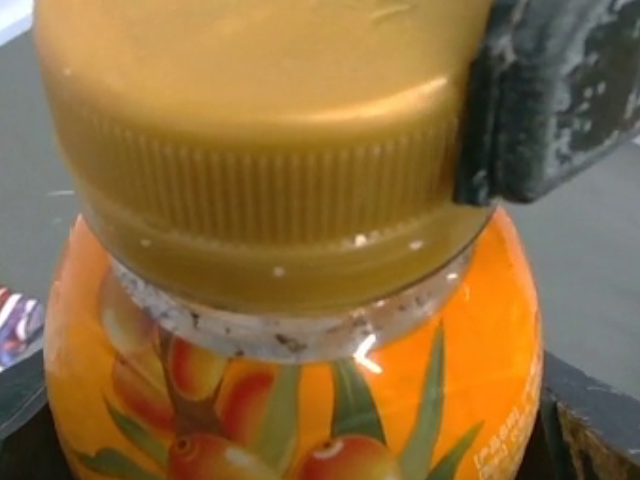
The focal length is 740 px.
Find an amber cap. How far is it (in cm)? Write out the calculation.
Pixel: (257, 27)
Edge pixels: (40, 58), (461, 103)
Apparent size = sqrt((461 - 40)**2 + (103 - 58)**2) = 423 px
Real size ~ 3.1 cm
Distance = focal length * real size / apparent size = 740 * 3.1 / 423 = 5.4 cm
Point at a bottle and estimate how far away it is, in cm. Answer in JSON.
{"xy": [295, 339], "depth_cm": 7.0}
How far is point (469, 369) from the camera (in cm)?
7.9
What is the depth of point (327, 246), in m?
0.058
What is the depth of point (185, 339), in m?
0.074
